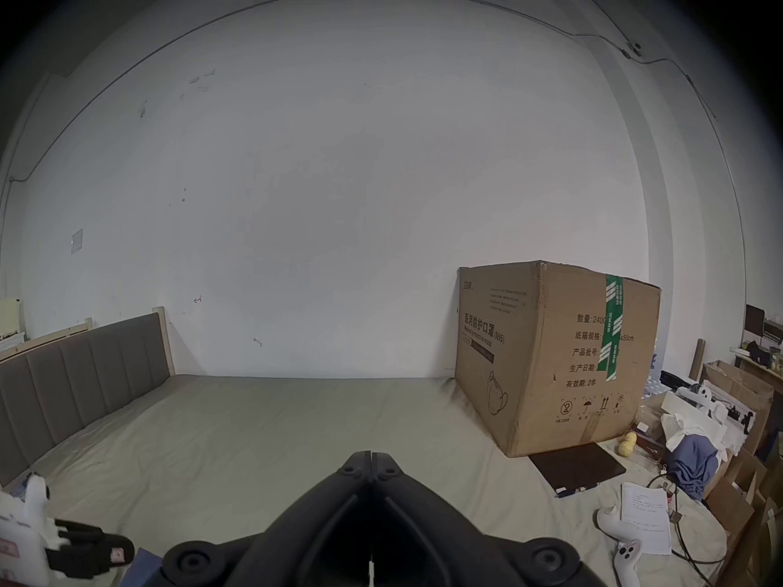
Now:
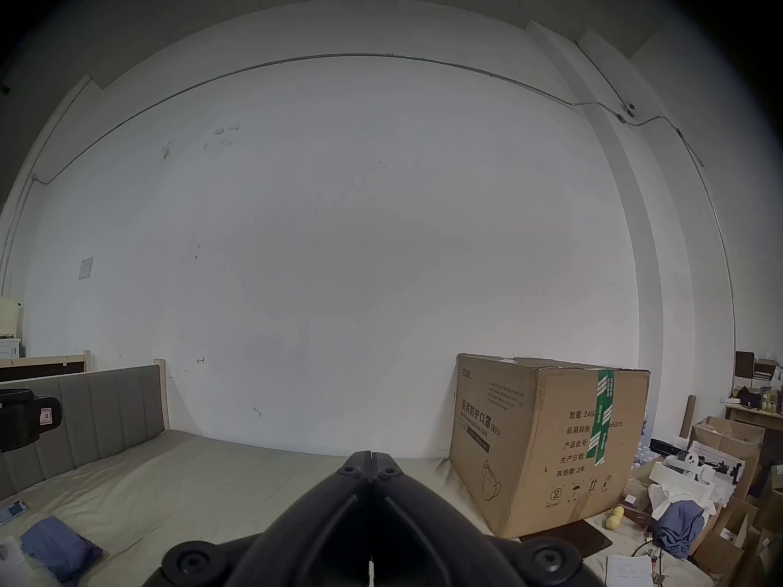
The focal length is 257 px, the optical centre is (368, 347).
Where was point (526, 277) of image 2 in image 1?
[527, 192]
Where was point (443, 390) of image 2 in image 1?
[445, 305]
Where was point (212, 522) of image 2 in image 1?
[212, 450]
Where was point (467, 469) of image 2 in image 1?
[472, 385]
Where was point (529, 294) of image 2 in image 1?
[531, 209]
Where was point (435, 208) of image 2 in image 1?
[426, 123]
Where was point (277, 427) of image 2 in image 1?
[279, 355]
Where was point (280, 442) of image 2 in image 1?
[283, 370]
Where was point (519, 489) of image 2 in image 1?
[526, 398]
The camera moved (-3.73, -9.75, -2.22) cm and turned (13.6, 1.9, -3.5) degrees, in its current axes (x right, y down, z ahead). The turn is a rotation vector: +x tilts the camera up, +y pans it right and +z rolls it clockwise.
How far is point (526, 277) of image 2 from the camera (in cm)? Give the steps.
Match in image 1: (527, 192)
Lens distortion: too large to triangulate
Depth ≈ 111.0 cm
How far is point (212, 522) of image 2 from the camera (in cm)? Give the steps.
Match in image 1: (212, 450)
Lens distortion: too large to triangulate
Depth ≈ 52.3 cm
